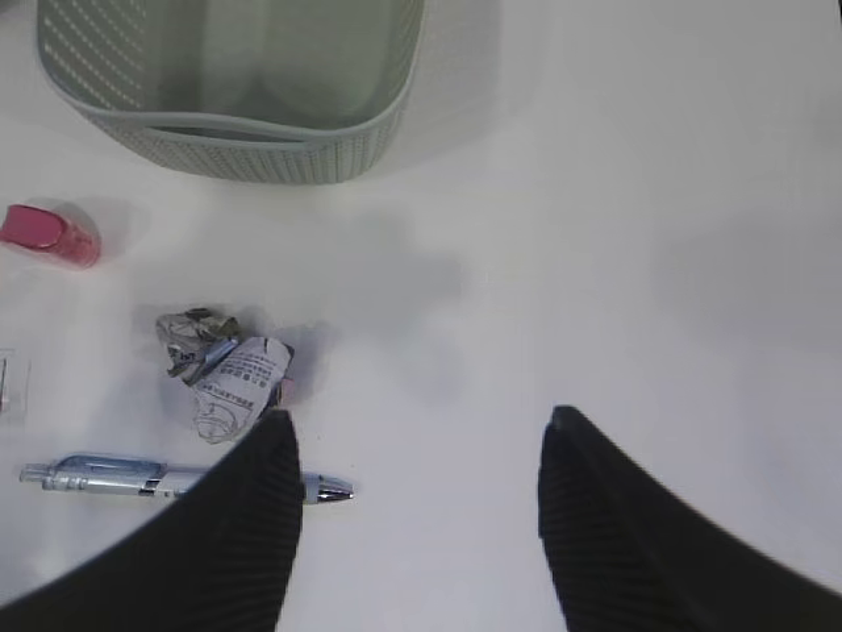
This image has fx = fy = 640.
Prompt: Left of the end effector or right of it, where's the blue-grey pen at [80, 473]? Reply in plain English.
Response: Horizontally, the blue-grey pen at [80, 473] is offset from the gripper to the left.

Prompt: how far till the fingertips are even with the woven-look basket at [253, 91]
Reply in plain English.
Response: To be level with the woven-look basket at [253, 91], the gripper must still advance 26.2 centimetres.

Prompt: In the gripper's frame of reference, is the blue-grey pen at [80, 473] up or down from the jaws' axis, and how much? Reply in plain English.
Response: In the gripper's frame, the vertical correction needed to align with the blue-grey pen at [80, 473] is 12.3 centimetres down.

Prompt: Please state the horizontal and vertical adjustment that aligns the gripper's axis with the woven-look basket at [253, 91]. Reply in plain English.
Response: Depth aside, aligning with the woven-look basket at [253, 91] needs a move of 8.3 centimetres left and 2.7 centimetres up.

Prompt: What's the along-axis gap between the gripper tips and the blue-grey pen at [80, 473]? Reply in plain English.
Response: Moving straight along its axis, the tool tip reaches the level of the blue-grey pen at [80, 473] after 13.8 centimetres.

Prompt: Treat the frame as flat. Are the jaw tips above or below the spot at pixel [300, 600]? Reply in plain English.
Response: The jaw tips appear above the spot at pixel [300, 600] in the frame.

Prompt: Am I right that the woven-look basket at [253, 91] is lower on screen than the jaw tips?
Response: No.

